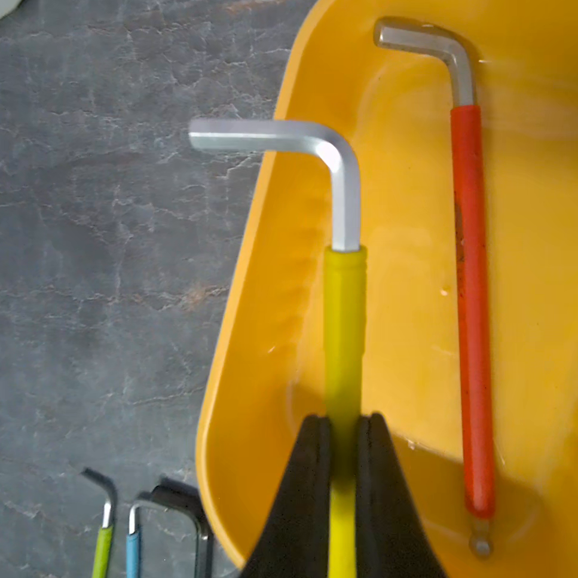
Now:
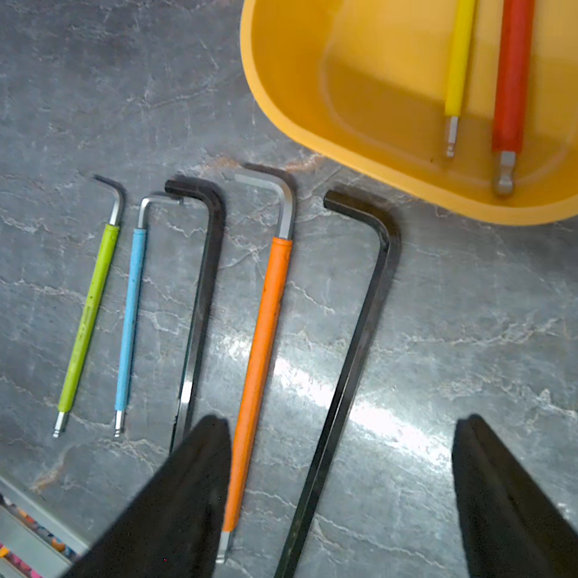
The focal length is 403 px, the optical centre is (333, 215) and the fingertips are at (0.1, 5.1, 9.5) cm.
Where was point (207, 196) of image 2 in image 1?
[193, 505]
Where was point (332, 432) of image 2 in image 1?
out of view
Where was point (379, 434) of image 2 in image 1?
out of view
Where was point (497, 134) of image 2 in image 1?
[468, 496]
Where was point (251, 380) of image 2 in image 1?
out of view
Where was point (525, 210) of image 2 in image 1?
out of view
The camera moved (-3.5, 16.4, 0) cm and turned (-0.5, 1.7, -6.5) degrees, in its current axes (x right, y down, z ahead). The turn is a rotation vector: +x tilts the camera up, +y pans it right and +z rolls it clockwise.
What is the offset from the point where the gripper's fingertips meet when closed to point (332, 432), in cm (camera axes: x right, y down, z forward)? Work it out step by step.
Same point in image 1: out of view, so can't triangulate
Estimated depth: about 21.8 cm
Right of the camera: about 0.0 cm
Down from the camera: about 10.9 cm
From the fingertips = (right, down, depth) - fingertips = (0.0, 10.9, 21.8) - (0.1, 5.1, 9.5) = (-0.1, 5.8, 12.3) cm
Would the fingertips close on that exact spot? no
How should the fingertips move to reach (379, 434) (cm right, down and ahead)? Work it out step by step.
Same point in image 1: out of view, so can't triangulate
Estimated depth: about 21.7 cm
Right of the camera: about 2.5 cm
Down from the camera: about 11.0 cm
From the fingertips = (right, down, depth) - fingertips = (2.5, 11.0, 21.7) - (0.1, 5.1, 9.5) = (2.4, 5.9, 12.2) cm
Would the fingertips close on that exact spot? no
